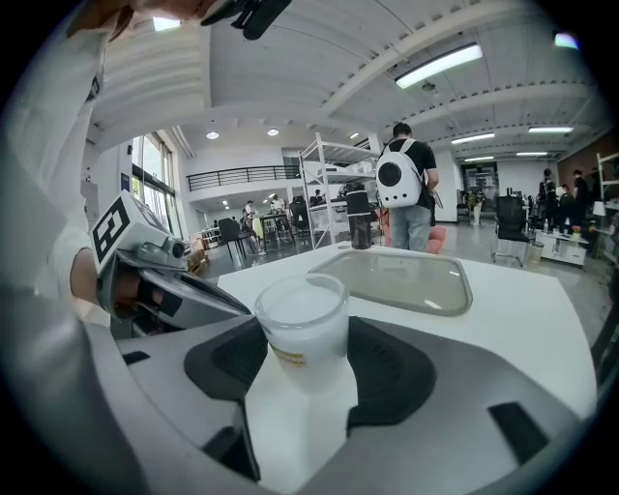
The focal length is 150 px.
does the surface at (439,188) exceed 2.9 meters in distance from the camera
yes
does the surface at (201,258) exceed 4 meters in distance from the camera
no
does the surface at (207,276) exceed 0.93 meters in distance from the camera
yes
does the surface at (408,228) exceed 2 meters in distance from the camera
no
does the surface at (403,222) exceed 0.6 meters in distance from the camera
yes
